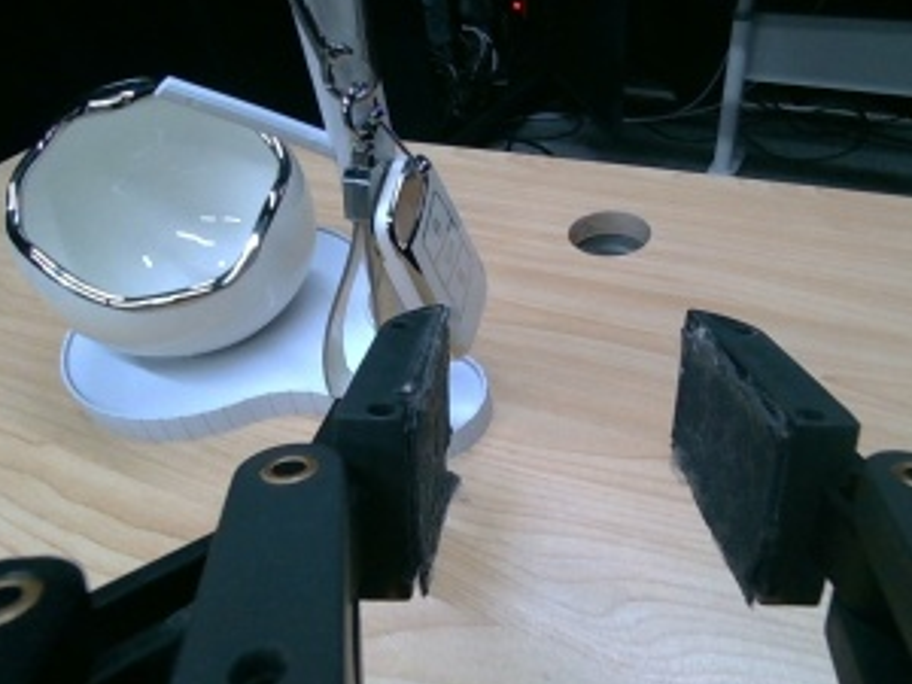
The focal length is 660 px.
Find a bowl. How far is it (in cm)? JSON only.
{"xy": [159, 211], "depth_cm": 35.4}
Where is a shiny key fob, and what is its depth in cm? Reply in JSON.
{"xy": [424, 247], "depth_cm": 20.2}
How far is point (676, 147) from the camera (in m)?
1.821
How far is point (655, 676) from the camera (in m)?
0.213
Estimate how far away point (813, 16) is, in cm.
138.1
